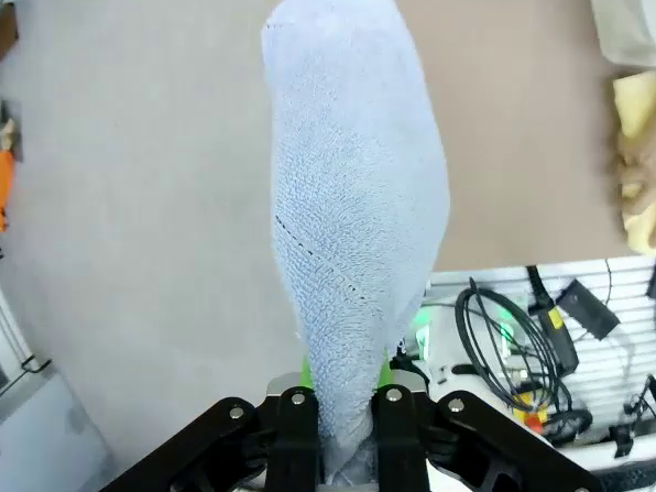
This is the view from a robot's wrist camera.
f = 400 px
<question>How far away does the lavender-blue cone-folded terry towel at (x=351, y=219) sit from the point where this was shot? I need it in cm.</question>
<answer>13.6 cm.</answer>
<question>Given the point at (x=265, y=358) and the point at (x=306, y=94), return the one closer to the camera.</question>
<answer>The point at (x=306, y=94).</answer>
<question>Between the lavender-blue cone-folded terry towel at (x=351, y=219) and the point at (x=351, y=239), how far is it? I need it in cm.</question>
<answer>0.7 cm.</answer>
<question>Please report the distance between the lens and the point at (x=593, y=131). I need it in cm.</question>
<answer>40.6 cm.</answer>
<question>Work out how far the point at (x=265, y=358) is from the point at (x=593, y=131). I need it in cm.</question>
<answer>177.4 cm.</answer>
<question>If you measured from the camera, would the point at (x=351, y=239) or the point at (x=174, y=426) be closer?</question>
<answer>The point at (x=351, y=239).</answer>
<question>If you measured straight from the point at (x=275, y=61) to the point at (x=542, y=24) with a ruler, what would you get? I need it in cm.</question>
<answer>39.1 cm.</answer>
